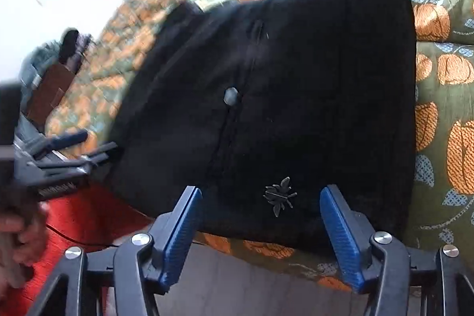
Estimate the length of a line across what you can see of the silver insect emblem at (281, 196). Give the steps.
Real size ≈ 1.7 cm
Edges: (274, 184), (289, 208)
Size in pixels = √((289 - 274)² + (208 - 184)²) = 28 px
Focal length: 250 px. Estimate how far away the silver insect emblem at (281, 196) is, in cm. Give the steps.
Depth = focal length × real size / size in pixels = 250 × 1.7 / 28 = 15.2 cm
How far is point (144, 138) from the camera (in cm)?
22.3
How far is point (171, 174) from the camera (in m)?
0.189
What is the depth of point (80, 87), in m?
0.592
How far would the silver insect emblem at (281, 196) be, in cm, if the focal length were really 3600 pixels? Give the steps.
Depth = focal length × real size / size in pixels = 3600 × 1.7 / 28 = 218.6 cm
